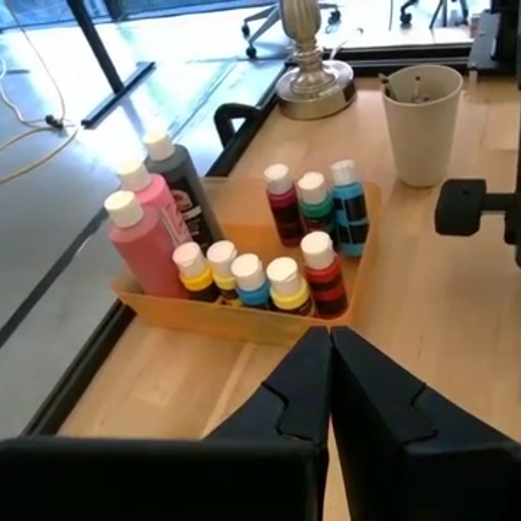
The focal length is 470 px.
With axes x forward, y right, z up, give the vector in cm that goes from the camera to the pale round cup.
(50.3, 15.0, 15.1)
